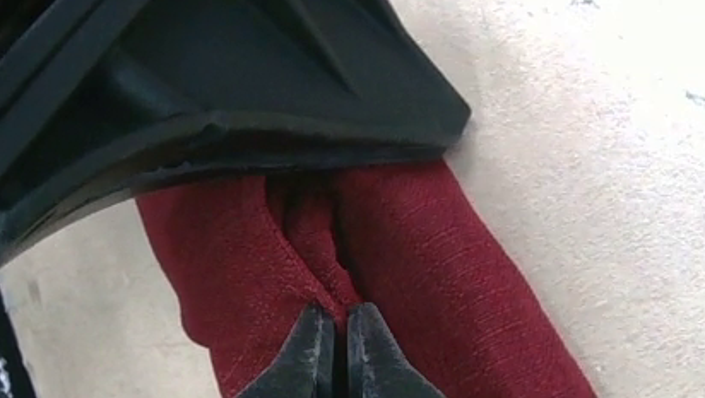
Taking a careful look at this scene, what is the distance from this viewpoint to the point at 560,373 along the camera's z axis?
0.16 m

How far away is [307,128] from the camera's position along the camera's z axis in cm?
14.9

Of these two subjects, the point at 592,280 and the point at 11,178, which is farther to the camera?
the point at 592,280

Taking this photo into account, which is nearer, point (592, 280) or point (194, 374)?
point (592, 280)

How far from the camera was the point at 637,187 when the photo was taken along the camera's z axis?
0.558 ft

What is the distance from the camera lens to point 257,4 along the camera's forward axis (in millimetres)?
151

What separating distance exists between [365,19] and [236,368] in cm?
8.4

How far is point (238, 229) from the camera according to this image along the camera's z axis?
0.17 meters

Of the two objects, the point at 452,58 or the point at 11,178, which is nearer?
the point at 11,178

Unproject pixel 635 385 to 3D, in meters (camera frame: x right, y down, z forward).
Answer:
(0.064, 0.042, 0.165)

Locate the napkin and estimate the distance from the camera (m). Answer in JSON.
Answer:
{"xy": [466, 282], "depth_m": 0.169}

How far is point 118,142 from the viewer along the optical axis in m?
0.12

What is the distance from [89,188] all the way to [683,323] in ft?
0.41

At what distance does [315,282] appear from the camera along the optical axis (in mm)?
157

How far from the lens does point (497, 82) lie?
0.19m

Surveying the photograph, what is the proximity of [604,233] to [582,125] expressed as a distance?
0.086 ft

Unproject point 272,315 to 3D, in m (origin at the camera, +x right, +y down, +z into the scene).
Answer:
(-0.017, 0.025, 0.158)
